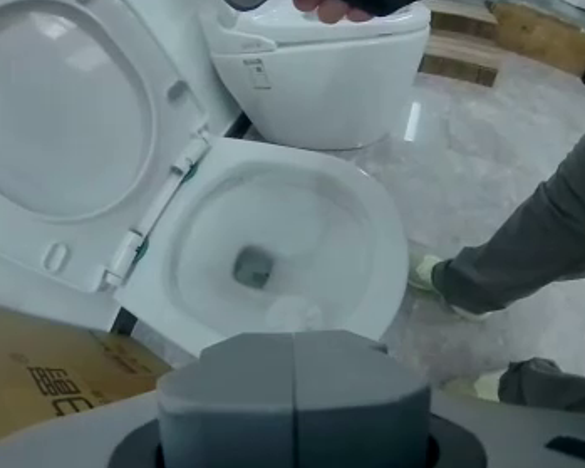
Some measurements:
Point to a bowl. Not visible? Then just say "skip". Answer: (334,220)
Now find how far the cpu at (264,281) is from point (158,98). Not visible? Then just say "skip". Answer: skip
